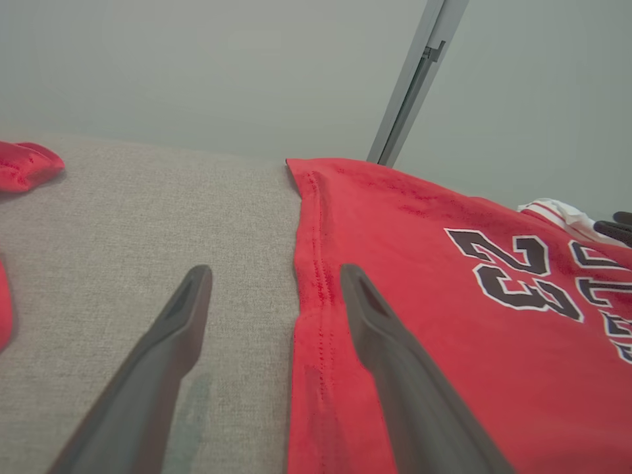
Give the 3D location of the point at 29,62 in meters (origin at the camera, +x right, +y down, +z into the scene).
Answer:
(-0.430, -0.264, 0.429)

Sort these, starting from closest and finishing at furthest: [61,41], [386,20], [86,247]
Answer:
[86,247] → [61,41] → [386,20]

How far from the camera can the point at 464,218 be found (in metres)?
0.298

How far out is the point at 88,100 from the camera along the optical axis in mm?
483

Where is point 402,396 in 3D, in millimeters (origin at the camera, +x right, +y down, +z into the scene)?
(17, 31, 66)

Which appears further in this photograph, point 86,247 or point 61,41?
point 61,41

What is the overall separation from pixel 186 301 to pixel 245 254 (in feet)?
0.390

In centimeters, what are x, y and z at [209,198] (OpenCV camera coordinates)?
(-8.3, -3.0, 24.7)

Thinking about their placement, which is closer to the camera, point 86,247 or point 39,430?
point 39,430

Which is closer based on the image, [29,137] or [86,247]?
[86,247]

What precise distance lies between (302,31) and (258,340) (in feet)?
1.685

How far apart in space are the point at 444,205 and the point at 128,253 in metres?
0.256

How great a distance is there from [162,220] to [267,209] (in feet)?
0.257

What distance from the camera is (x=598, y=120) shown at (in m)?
0.739

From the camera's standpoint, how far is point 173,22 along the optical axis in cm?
45.1

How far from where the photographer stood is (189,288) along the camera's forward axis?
0.289 feet

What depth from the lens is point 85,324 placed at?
13.8 cm

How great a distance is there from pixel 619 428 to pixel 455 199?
18.6 cm

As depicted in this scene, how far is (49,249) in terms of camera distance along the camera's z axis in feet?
0.539

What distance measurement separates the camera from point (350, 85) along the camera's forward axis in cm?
58.1

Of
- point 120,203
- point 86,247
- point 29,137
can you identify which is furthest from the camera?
point 29,137

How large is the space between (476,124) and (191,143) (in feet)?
1.858

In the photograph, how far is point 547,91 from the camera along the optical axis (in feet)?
2.209
